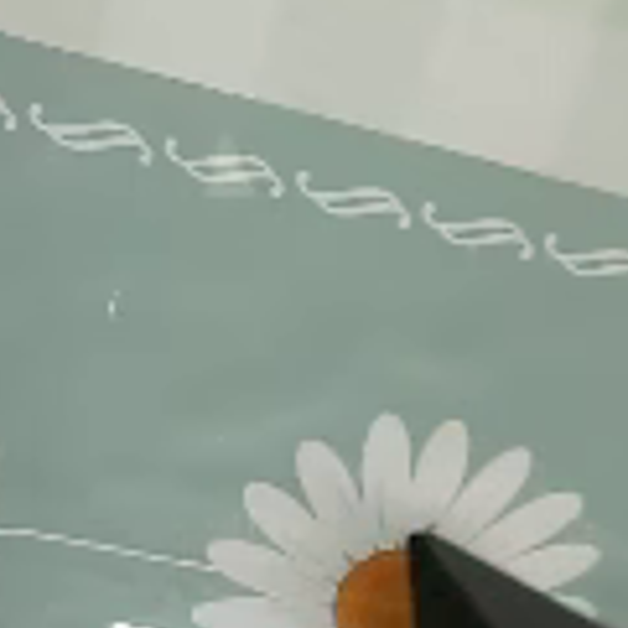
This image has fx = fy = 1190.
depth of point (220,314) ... 0.337 m
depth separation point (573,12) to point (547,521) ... 0.057 m
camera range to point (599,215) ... 0.347 m
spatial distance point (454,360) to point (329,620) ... 0.095 m
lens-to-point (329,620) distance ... 0.381 m
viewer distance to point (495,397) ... 0.362 m
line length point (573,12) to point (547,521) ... 0.155 m
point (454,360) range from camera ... 0.355 m
